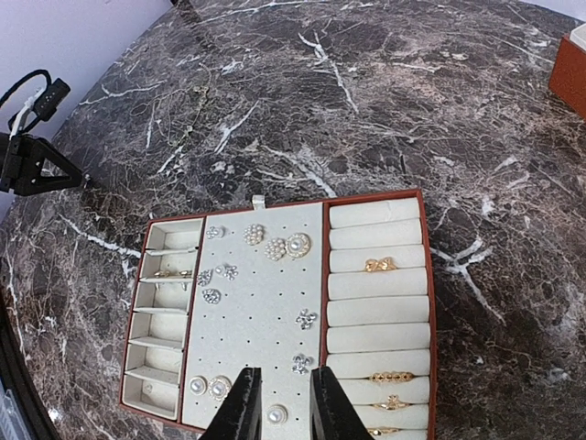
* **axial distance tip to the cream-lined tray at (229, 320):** 3.1 in.
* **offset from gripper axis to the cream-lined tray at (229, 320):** 1.4 in left, 1.9 in down.
